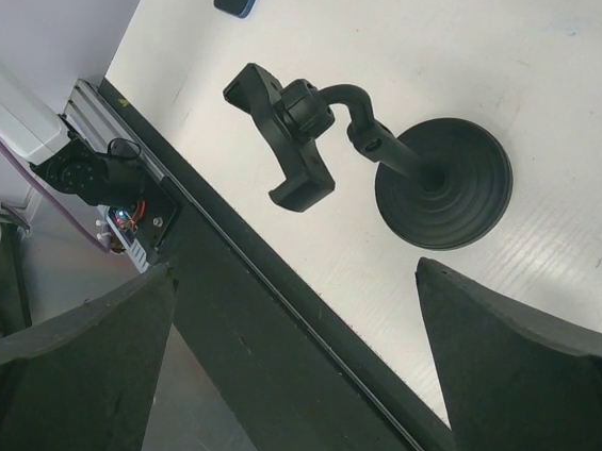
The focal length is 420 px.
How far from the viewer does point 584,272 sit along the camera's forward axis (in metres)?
0.29

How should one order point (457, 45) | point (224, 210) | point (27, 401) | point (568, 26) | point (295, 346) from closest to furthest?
point (27, 401)
point (568, 26)
point (457, 45)
point (295, 346)
point (224, 210)

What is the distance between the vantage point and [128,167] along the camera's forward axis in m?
0.56

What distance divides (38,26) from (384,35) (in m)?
0.56

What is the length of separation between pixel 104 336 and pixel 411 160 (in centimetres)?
23.1

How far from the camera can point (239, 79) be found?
0.21 metres

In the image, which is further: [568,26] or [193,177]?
[193,177]

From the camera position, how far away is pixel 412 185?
35.4 cm

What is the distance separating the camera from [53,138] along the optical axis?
1.476 ft

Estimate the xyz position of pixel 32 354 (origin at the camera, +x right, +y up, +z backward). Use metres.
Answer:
(-0.047, -0.023, -0.073)

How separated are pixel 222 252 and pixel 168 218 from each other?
0.10m

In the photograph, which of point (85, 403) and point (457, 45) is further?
point (457, 45)

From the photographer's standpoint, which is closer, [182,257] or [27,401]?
[27,401]

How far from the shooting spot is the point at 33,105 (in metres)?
0.42

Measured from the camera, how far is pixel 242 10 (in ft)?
1.69

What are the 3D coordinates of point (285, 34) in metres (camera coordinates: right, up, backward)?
(-0.019, 0.221, -0.476)

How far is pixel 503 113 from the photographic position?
33.3cm

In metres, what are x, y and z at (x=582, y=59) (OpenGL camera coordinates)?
(0.210, 0.124, -0.306)

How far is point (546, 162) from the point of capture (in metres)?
0.31

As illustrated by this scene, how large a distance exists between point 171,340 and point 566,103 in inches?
18.99

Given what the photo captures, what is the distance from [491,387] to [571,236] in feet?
0.84

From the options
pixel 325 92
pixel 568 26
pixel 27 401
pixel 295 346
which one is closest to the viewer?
pixel 27 401

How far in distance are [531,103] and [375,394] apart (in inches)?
10.80
